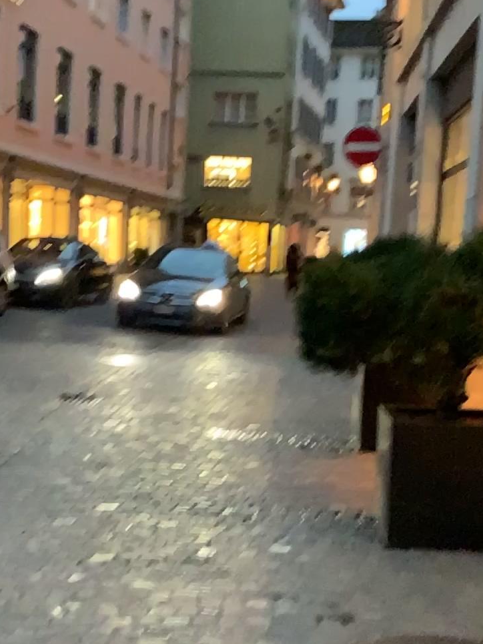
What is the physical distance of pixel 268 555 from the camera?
4.70 meters

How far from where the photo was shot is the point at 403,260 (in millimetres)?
4812

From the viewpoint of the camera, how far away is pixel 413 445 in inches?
188

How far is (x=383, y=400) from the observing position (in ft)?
15.8

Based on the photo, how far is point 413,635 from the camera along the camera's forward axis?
371 cm
